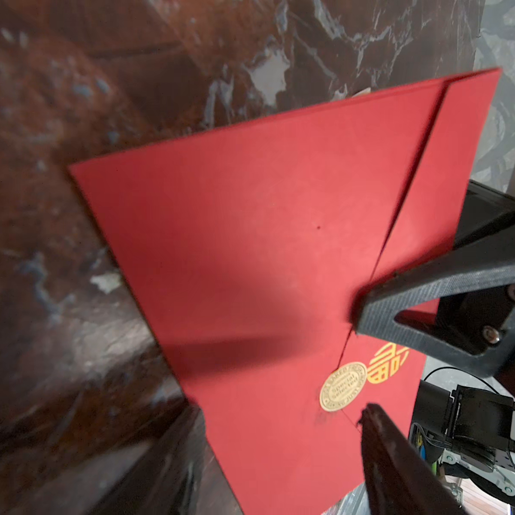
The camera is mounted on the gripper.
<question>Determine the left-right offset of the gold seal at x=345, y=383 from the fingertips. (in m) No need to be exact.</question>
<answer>right by 0.03</answer>
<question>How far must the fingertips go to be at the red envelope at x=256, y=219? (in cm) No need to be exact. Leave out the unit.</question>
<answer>6</answer>
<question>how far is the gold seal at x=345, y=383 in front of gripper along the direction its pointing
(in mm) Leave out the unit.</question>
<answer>27</answer>
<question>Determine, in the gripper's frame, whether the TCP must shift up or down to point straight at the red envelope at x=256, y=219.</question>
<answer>up</answer>
